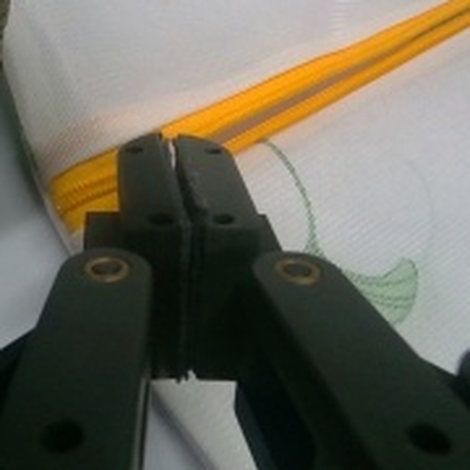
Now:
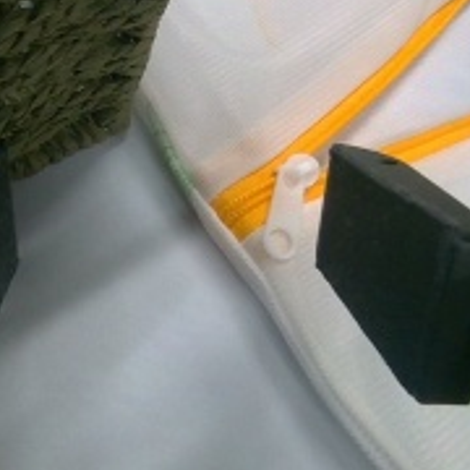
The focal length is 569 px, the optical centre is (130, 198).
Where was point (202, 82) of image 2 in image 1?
[86, 39]
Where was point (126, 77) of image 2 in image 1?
out of view
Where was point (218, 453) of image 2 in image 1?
hidden
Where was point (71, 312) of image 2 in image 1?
out of view
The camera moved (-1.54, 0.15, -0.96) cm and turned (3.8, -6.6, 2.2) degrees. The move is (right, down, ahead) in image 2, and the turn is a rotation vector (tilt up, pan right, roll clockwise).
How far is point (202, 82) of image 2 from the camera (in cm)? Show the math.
In image 1: (86, 39)
Lens distortion: small
With the camera's turn undone = (86, 39) rotated by (-3.8, 6.6, -2.2) degrees = (147, 80)
Disparity in x = 147 - 202 = -55 px
Pixels from centre = 147 - 130 = 17 px
Depth = (focal length * move right - pixels from centre * move ahead) / disparity = (569 * (-1.54) - 17 * (-0.96)) / (-55) = (-876.26 - (-16.32)) / (-55) = -859.94 / (-55) = 15.6 cm
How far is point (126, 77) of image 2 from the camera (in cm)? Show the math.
In image 1: out of view, so can't triangulate
Depth by eye ≈ 12.1 cm
